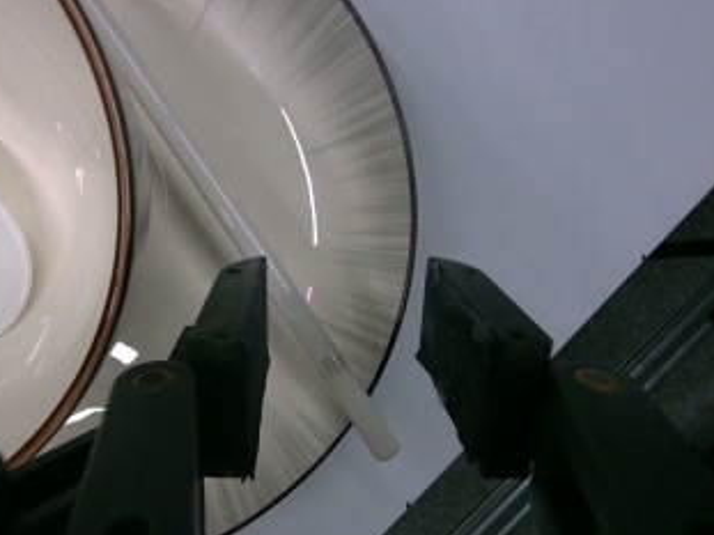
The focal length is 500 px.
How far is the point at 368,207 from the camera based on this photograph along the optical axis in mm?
138

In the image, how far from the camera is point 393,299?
0.137 m

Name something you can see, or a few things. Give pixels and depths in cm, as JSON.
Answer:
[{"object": "unmarked white chopstick", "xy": [278, 274], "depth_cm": 13.4}, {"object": "plate", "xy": [324, 141], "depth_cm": 13.8}]

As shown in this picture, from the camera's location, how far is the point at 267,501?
0.132m

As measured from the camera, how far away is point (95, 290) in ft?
0.383

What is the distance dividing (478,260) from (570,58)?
7.5 cm

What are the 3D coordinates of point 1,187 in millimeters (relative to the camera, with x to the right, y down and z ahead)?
(-87, -20, 112)

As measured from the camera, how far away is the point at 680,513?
51 mm

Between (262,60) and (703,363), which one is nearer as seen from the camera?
(262,60)

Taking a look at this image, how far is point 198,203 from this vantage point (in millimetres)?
140

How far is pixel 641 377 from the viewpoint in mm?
993

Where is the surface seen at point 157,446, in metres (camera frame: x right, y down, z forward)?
(-0.022, 0.020, 0.054)

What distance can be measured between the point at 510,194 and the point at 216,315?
0.418 feet

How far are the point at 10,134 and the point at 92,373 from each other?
0.085 meters

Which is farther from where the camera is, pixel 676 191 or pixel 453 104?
pixel 676 191

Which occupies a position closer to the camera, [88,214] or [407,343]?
[88,214]

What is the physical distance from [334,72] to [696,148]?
143 millimetres

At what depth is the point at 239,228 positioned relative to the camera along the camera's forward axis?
13.4 cm
